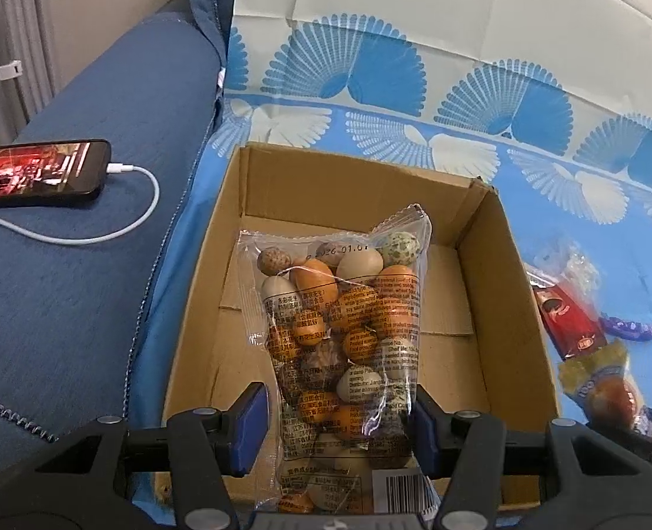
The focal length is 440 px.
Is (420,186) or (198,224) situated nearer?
(420,186)

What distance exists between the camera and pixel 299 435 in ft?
0.458

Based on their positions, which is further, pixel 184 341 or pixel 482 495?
pixel 184 341

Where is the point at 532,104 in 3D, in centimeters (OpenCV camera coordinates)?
(36.3, -29.0, 67.9)

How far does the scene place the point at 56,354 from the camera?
0.835 ft

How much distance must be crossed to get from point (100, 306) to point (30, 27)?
800 mm

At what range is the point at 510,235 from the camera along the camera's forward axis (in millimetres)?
404

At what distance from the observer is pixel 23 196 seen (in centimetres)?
28.6

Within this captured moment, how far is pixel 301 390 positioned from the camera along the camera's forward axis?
0.143 meters

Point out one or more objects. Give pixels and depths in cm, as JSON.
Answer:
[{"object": "open cardboard box", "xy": [521, 342], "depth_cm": 35.4}, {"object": "charging phone", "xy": [27, 182], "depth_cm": 29.5}]

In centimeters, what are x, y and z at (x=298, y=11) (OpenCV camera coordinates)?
(-4.4, -38.9, 59.0)

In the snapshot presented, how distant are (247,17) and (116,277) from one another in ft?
1.527

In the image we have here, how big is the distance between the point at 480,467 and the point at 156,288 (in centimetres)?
43.0

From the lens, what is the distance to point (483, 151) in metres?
0.710

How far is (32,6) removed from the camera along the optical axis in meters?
0.649

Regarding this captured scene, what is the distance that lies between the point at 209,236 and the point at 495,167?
536 millimetres

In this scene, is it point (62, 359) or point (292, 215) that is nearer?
point (62, 359)

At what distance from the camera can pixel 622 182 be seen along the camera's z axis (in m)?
0.746
